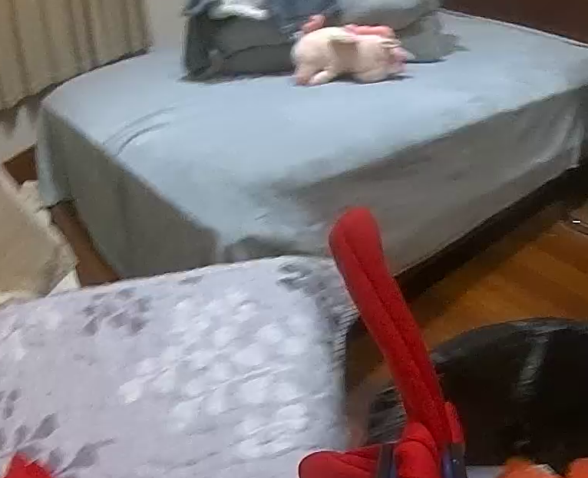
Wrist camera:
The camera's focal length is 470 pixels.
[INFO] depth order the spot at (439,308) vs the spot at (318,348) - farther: the spot at (439,308)
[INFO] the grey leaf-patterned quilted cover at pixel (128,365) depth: 16 inches
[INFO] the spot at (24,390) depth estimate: 16 inches
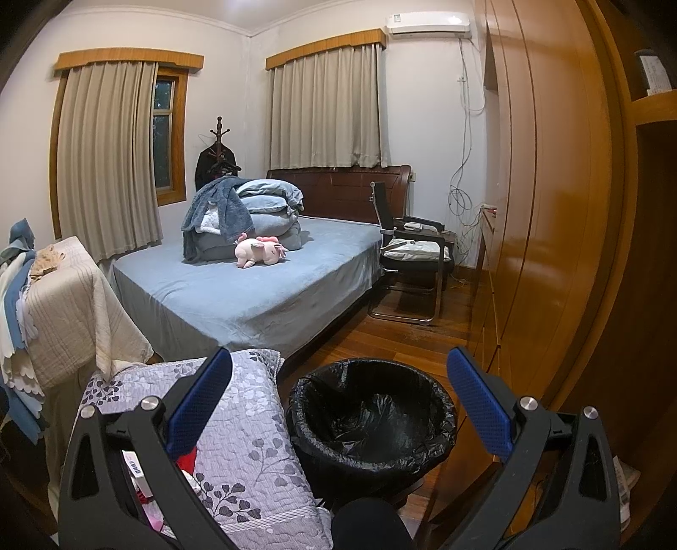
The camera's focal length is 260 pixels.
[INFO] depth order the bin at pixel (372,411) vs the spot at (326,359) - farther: the spot at (326,359)
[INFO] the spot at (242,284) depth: 47 inches
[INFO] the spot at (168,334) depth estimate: 43 inches
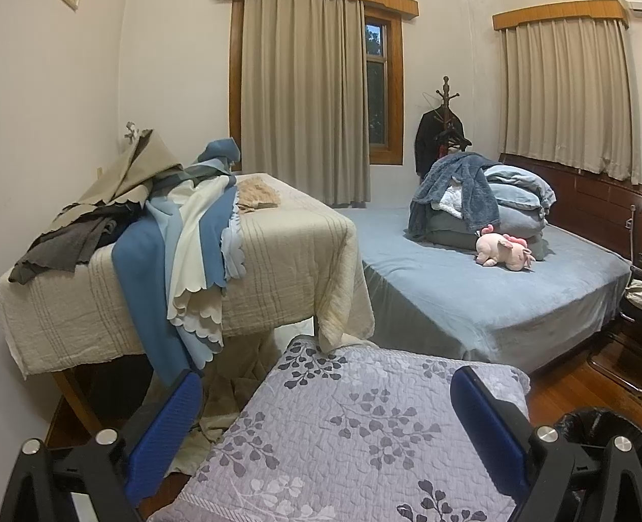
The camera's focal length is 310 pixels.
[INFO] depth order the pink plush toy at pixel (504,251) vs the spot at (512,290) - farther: the pink plush toy at pixel (504,251)
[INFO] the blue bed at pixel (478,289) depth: 43 inches
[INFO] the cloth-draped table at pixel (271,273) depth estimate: 29 inches
